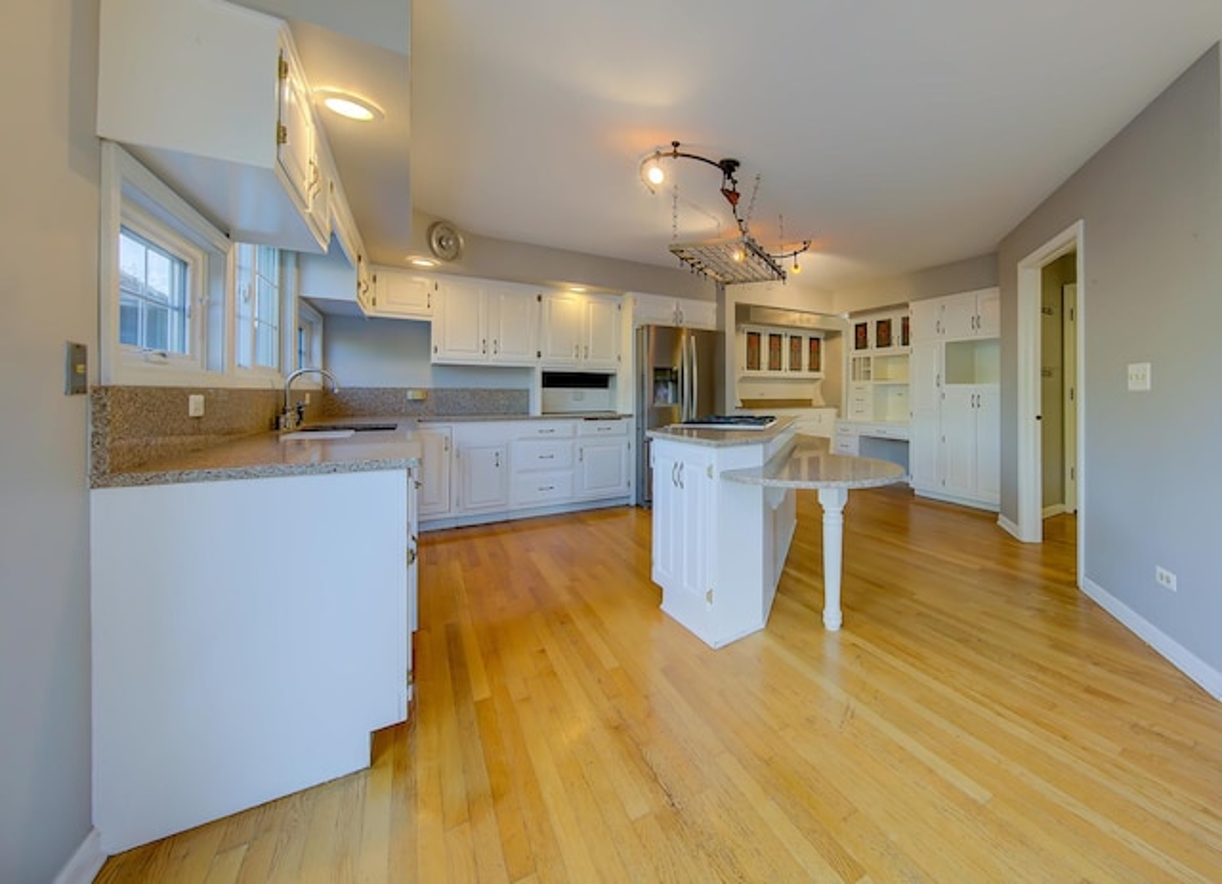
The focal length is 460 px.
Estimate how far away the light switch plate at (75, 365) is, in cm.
102.1
